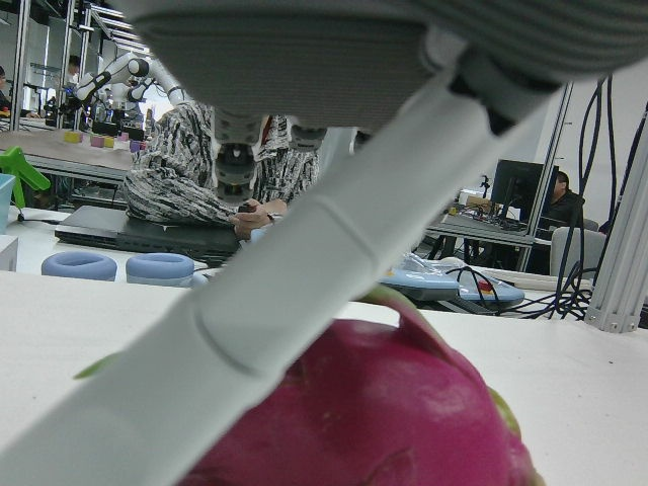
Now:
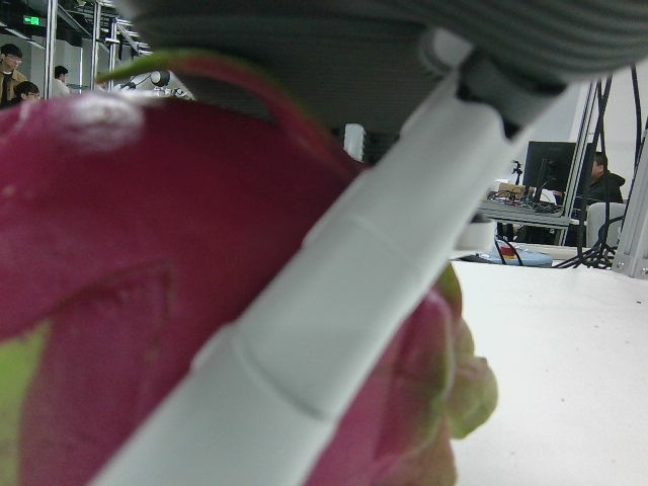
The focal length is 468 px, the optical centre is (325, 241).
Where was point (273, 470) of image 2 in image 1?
out of view
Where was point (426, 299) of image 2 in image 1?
out of view
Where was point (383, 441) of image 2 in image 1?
out of view
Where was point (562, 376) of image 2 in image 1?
[559, 459]
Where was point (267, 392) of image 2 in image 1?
out of view
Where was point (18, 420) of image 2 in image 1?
out of view
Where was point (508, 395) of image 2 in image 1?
hidden
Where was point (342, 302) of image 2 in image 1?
out of view
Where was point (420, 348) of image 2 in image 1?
out of view
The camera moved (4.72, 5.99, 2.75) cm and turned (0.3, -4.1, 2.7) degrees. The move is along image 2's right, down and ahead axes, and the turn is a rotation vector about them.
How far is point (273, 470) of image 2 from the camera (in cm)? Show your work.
Match in image 1: out of view, so can't triangulate
Depth by eye: about 5.7 cm
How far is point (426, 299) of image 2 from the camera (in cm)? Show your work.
Match in image 1: out of view, so can't triangulate
Depth by eye: about 9.3 cm
